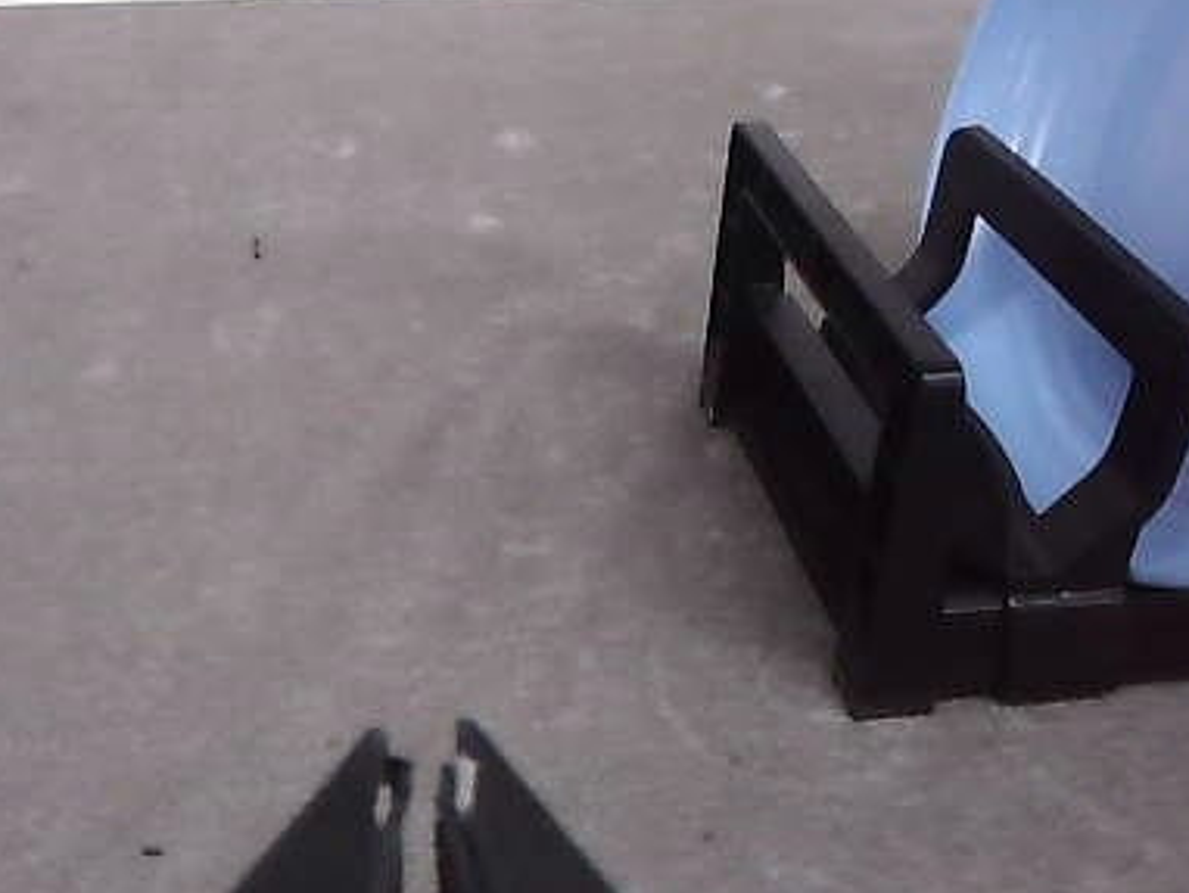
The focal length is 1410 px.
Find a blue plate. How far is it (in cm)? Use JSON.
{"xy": [1171, 51], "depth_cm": 33.4}
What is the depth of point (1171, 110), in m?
0.33
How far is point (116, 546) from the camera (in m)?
0.34
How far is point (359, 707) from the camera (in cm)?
28.8
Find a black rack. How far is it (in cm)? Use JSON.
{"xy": [957, 589], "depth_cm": 28.0}
